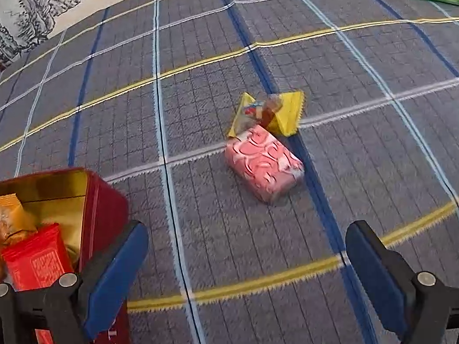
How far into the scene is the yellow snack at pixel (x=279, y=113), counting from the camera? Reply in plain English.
Estimated at 19.5cm.
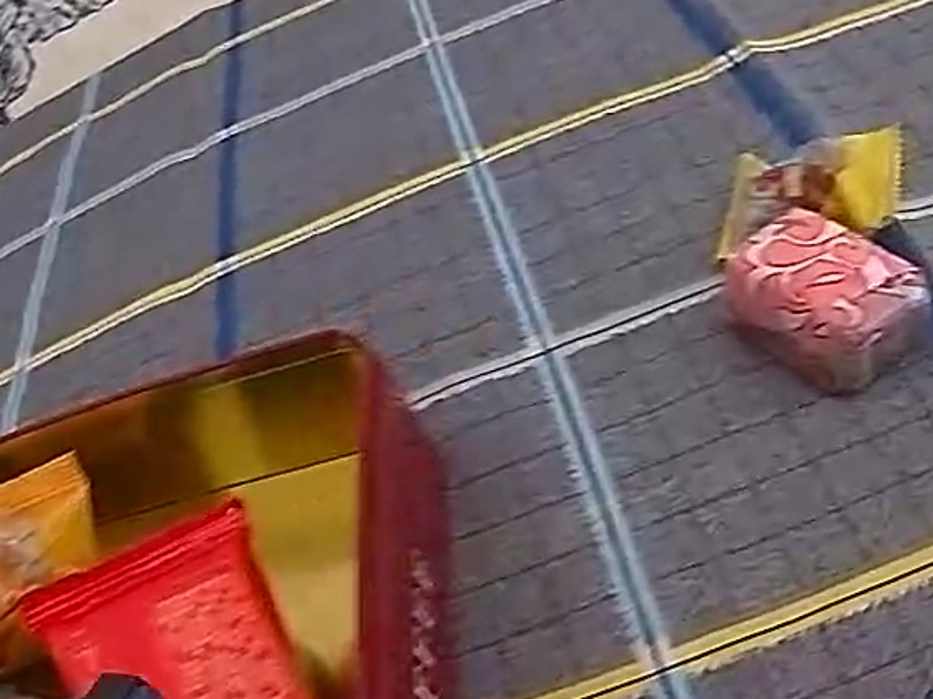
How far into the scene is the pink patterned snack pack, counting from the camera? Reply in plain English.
Estimated at 24.5cm.
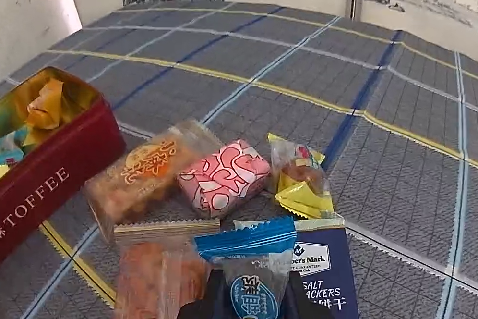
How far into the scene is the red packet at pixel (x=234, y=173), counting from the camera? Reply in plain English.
Estimated at 16.4cm.
